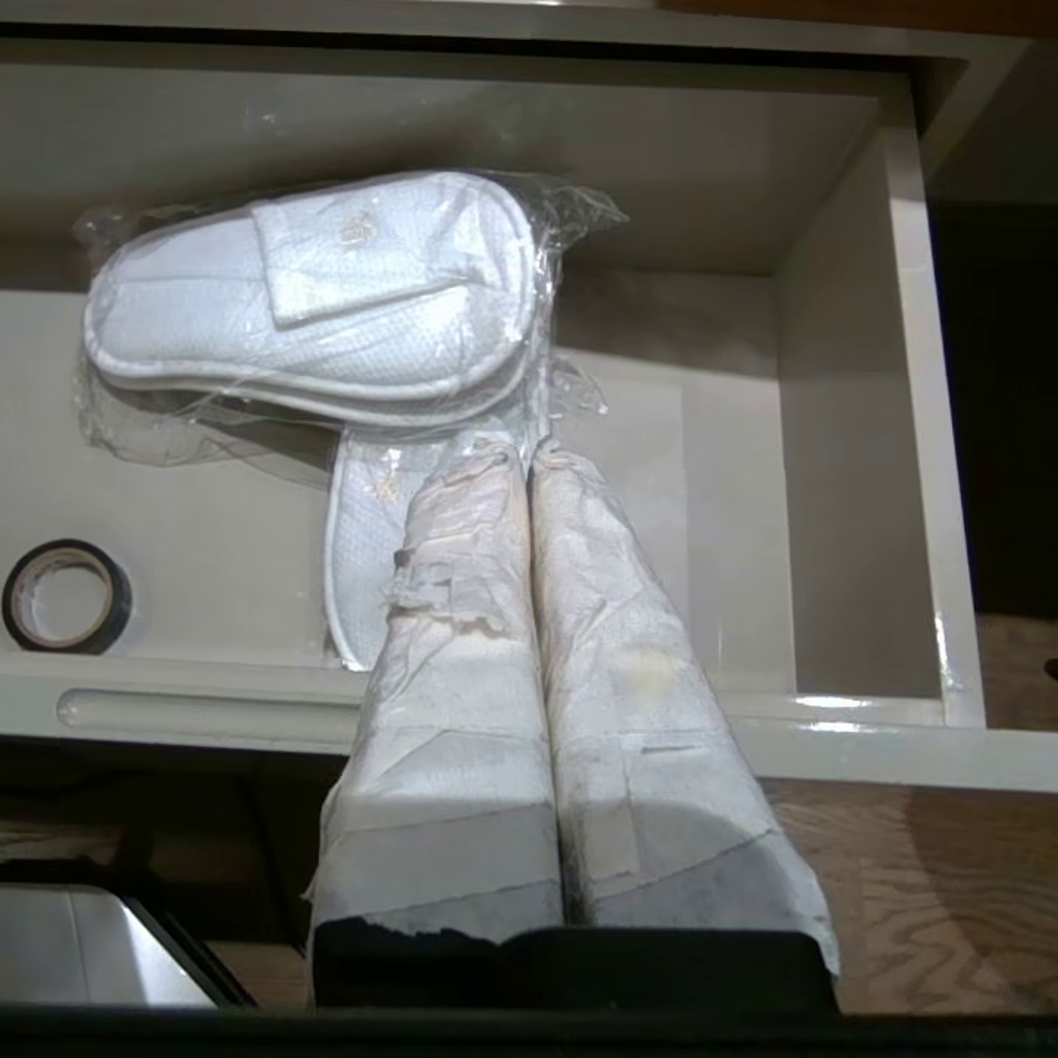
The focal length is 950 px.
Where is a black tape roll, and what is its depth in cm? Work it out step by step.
Pixel: (55, 556)
Edges: (2, 596), (131, 596)
Span in pixels = 131 - 2 = 129 px
Actual span ≈ 6.4 cm
Depth = focal length * actual span / span in pixels = 950 * 6.4 / 129 = 47.1 cm
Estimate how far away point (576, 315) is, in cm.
52.0
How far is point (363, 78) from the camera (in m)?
0.425
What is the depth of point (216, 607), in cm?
47.3
